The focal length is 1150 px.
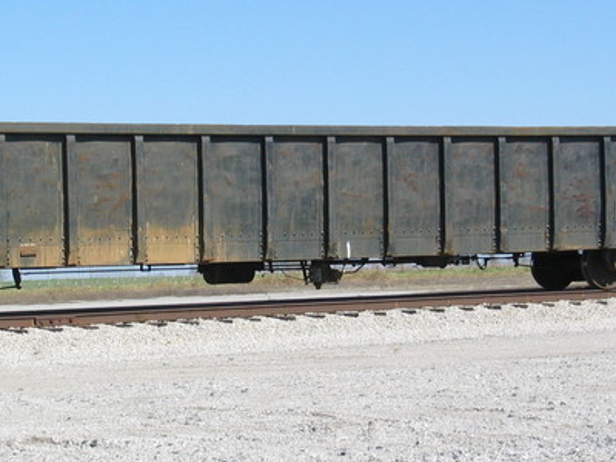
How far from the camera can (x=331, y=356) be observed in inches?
541

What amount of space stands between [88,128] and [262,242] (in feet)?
10.9

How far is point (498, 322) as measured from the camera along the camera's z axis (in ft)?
56.8

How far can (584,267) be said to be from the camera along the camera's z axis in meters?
21.4

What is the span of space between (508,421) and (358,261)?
1078cm

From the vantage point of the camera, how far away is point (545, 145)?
67.4 feet

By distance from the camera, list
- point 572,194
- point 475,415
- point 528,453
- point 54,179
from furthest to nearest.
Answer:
point 572,194, point 54,179, point 475,415, point 528,453

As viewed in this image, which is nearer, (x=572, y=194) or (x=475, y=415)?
(x=475, y=415)

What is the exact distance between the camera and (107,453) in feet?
24.1

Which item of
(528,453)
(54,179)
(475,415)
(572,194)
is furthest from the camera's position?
(572,194)

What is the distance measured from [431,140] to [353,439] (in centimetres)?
1235

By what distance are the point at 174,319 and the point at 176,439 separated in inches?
356

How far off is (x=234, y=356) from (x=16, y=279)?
15.6 ft

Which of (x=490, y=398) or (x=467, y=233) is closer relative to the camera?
(x=490, y=398)

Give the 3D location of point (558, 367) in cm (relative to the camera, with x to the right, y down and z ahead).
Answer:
(260, 142, 1206)

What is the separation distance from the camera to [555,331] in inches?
653

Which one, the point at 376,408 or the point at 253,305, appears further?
the point at 253,305

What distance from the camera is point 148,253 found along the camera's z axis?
58.5 feet

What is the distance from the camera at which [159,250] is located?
1788cm

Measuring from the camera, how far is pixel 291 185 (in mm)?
18607

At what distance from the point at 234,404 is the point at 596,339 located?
23.6ft

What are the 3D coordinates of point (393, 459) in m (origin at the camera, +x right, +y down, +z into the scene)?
(0.53, 1.41, 7.09)

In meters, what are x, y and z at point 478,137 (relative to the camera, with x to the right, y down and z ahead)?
(2.94, -1.61, 20.06)
